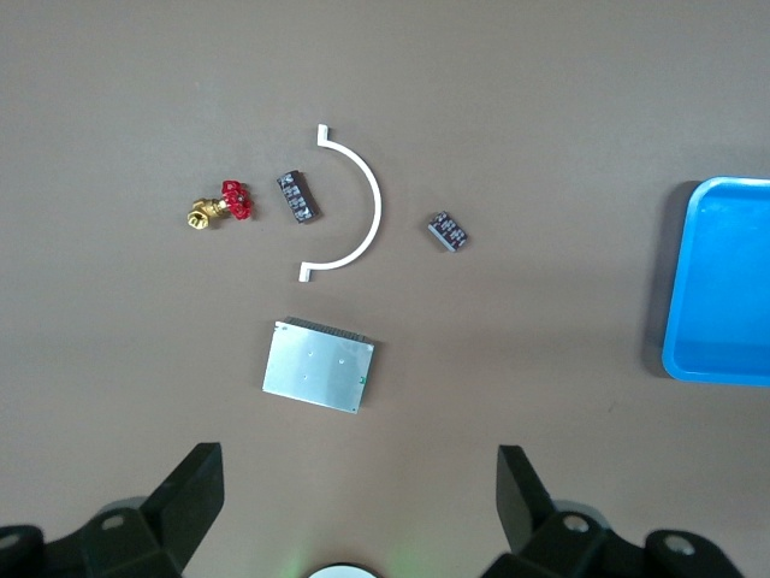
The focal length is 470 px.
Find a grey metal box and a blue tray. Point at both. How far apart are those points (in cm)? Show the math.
Grey metal box: pixel (319, 364), depth ≈ 60.9 cm
Blue tray: pixel (717, 331), depth ≈ 62.7 cm
Offset in the image plane ≈ 53.8 cm
Depth offset = 62.7 − 60.9 = 1.8 cm
Distance = √(offset in the image plane² + depth offset²) = √(53.8² + 1.8²) = 53.8 cm
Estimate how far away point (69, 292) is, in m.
0.63
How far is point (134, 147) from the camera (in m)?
0.60
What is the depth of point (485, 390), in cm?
64.9
